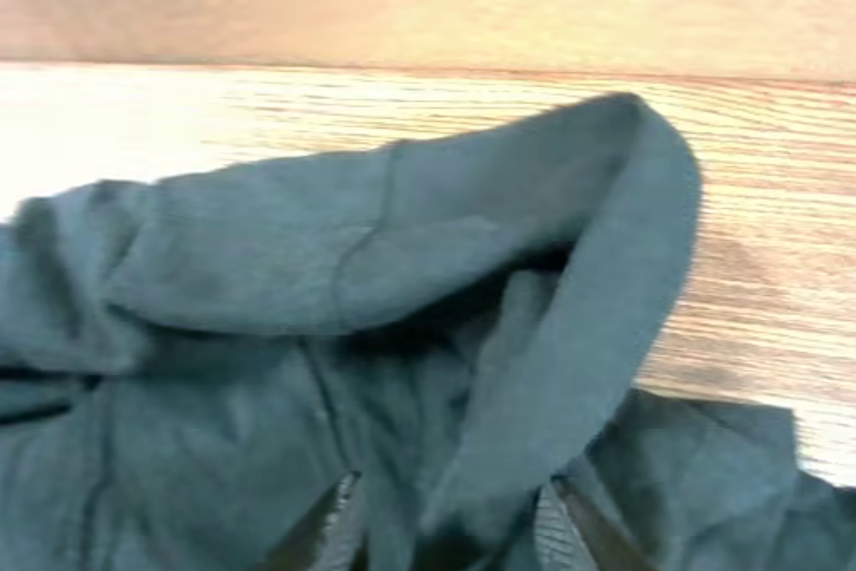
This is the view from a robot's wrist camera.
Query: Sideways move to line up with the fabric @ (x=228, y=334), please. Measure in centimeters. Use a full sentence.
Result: The lateral move that lines the hand up with the fabric @ (x=228, y=334) is 6.3 centimeters left.
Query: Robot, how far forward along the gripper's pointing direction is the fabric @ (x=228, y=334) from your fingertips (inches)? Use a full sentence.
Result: Counting only the direction the gripper points, the fabric @ (x=228, y=334) is ahead of the jaw tips by 2.2 inches.
